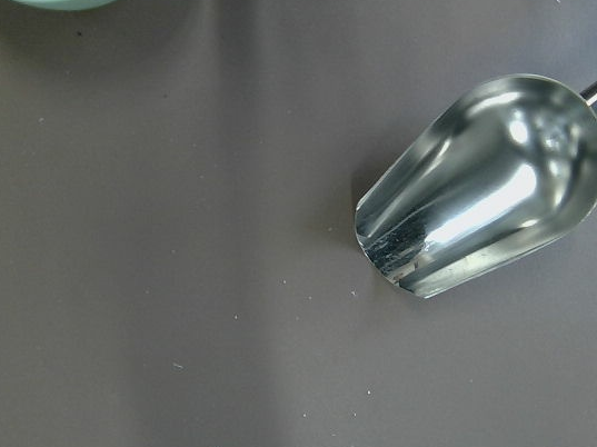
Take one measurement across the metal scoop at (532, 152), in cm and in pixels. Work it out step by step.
Physical span ≈ 9.6 cm
Endpoints: (496, 79), (571, 230)
Span in pixels = √((571 - 496)² + (230 - 79)²) = 169 px
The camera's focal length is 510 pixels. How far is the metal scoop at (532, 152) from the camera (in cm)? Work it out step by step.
Distance = focal length · physical span / span in pixels = 510 · 9.6 / 169 = 29.0 cm
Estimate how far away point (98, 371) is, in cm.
32.0
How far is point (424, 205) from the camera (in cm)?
30.1
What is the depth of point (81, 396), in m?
0.320
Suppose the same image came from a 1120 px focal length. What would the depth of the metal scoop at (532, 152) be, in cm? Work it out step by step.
Distance = focal length · physical span / span in pixels = 1120 · 9.6 / 169 = 63.6 cm
